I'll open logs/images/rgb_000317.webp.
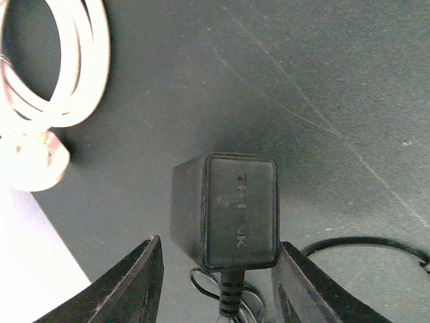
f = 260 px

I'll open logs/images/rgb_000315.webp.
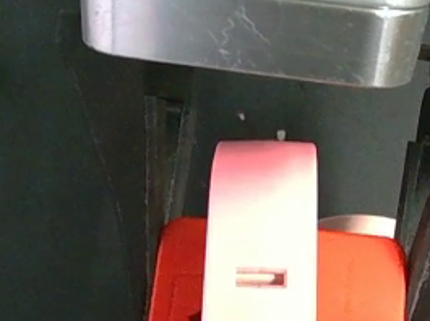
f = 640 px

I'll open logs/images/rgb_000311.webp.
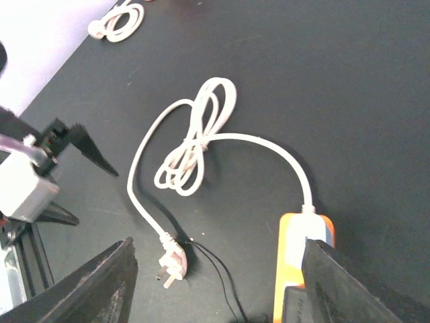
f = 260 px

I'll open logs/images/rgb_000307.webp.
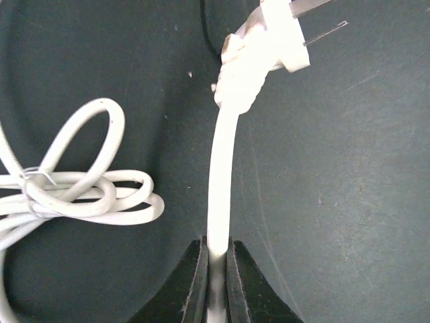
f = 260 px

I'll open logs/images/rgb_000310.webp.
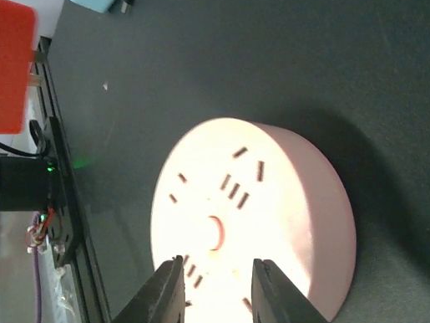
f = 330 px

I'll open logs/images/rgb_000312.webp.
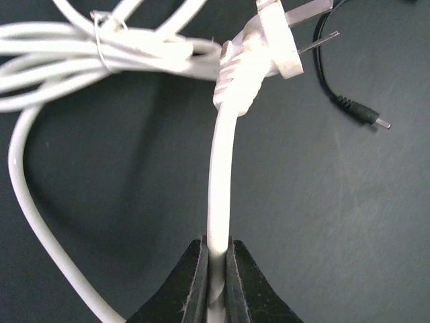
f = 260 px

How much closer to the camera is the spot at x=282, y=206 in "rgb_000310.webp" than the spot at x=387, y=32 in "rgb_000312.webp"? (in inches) 2.1 inches
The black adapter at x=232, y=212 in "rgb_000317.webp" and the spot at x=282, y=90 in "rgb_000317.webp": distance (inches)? 2.2 inches
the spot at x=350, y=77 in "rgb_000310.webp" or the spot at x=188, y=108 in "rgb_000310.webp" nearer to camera The spot at x=350, y=77 in "rgb_000310.webp"
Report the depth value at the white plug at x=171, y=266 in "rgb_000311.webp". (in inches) 12.3 inches
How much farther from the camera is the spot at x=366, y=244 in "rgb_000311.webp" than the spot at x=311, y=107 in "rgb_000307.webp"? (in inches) 3.4 inches
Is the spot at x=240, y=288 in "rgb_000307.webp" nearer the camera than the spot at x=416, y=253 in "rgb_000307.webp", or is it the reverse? The spot at x=240, y=288 in "rgb_000307.webp"
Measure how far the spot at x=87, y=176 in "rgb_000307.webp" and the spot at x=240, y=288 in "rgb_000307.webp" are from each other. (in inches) 4.6 inches
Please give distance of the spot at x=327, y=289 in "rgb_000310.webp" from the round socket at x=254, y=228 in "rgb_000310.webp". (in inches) 1.3 inches
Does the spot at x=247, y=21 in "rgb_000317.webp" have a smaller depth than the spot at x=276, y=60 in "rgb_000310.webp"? Yes
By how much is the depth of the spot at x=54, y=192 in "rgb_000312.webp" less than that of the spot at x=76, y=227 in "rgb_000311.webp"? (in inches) 10.4 inches
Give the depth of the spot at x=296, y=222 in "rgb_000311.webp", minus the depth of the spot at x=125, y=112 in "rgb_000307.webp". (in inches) 1.6 inches
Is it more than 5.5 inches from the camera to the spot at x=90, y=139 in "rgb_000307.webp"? Yes
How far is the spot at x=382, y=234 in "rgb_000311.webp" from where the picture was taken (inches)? 9.7 inches
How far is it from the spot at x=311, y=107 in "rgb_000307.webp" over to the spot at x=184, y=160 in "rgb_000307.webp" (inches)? 3.4 inches
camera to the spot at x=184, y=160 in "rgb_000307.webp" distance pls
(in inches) 6.8 inches
